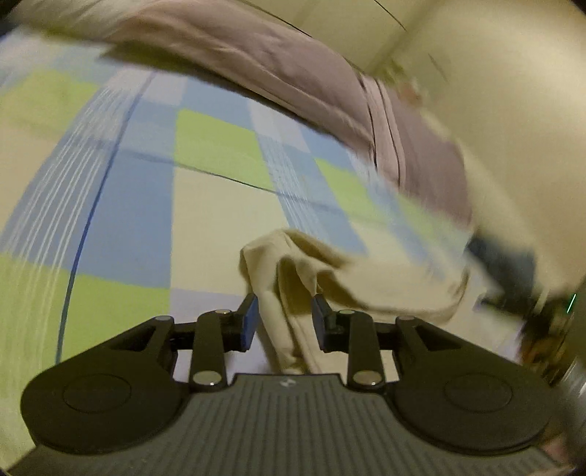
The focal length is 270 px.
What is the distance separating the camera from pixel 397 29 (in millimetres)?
1761

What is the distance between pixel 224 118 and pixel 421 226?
1.786 ft

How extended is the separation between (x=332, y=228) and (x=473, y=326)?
36.7 centimetres

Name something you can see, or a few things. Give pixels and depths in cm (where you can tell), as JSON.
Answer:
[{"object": "checked bedspread", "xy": [128, 220], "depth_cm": 21.3}, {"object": "beige garment", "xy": [348, 278]}]

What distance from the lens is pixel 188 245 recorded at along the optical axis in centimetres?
23.4

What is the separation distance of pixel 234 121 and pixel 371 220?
0.316 metres

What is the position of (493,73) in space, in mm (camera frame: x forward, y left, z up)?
(1181, -1377, 1068)

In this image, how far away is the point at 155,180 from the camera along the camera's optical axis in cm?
26.6

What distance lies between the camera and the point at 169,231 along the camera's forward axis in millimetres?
232

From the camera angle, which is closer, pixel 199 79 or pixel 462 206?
pixel 199 79

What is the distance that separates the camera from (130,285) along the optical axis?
0.575ft

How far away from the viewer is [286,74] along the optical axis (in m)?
0.557

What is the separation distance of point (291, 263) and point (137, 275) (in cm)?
12.2

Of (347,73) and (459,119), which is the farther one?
(459,119)

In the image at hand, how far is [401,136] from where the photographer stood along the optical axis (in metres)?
0.783

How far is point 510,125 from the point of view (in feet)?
3.687

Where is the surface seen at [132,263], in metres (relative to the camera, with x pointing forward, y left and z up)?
(0.188, 0.121, -0.024)

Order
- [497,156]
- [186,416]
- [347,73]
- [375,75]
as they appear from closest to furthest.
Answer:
[186,416]
[347,73]
[497,156]
[375,75]
